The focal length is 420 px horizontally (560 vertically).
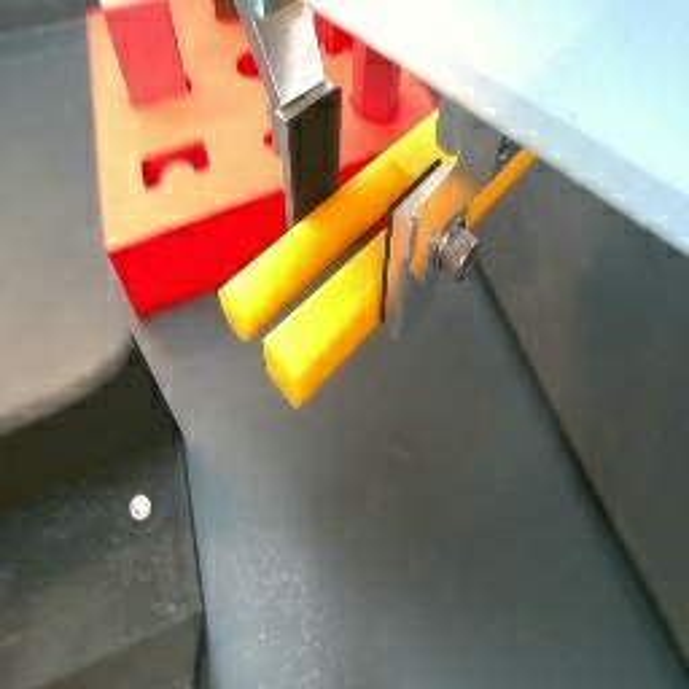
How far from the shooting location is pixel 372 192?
15.3 cm

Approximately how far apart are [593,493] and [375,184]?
18.0 cm

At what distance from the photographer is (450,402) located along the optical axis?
25.2cm

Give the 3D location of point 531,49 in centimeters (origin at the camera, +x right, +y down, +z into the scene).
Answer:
(2.8, -3.2, 6.1)

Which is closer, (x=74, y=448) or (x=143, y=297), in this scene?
(x=74, y=448)

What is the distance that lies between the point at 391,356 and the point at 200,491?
127 mm

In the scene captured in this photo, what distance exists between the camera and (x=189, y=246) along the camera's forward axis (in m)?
0.26

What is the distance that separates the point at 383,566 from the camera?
21.2 centimetres

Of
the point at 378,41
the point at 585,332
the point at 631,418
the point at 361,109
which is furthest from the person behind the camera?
the point at 361,109

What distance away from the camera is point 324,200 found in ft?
0.49

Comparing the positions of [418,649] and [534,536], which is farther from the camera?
[534,536]

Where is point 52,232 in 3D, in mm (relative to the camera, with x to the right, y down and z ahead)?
(-214, -63, 313)

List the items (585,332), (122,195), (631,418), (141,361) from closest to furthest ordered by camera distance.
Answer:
1. (141,361)
2. (631,418)
3. (585,332)
4. (122,195)

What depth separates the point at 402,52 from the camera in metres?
0.07

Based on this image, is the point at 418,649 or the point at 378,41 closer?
the point at 378,41

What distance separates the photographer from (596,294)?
23.4 centimetres

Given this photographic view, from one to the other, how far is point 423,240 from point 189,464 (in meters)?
0.18

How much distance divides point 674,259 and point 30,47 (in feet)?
1.85

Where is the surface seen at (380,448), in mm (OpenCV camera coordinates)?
(25, 45, 240)

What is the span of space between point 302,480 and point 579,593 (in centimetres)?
14.6

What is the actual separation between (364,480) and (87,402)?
14.0 centimetres

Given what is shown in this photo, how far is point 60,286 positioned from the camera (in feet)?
0.95

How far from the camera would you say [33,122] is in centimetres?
37.1
